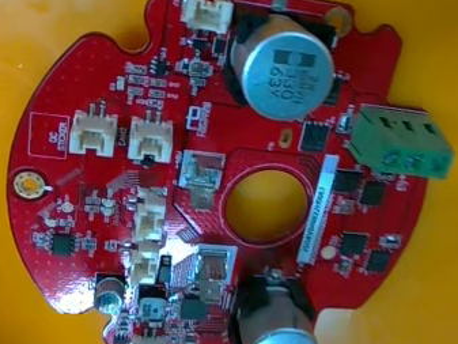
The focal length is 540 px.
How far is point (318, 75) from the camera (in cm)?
9.0
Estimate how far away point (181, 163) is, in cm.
10.9
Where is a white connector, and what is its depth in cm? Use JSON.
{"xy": [99, 135], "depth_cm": 10.0}
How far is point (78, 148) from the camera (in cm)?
9.7
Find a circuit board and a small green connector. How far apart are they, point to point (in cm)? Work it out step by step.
Circuit board: at (139, 177), depth: about 10.9 cm
Small green connector: at (377, 138), depth: about 10.4 cm
Difference across the image: about 4.8 cm
Depth difference = 10.9 - 10.4 = 0.5 cm
Distance = sqrt(difference across the image^2 + depth difference^2) = sqrt(4.8^2 + 0.5^2) = 4.8 cm
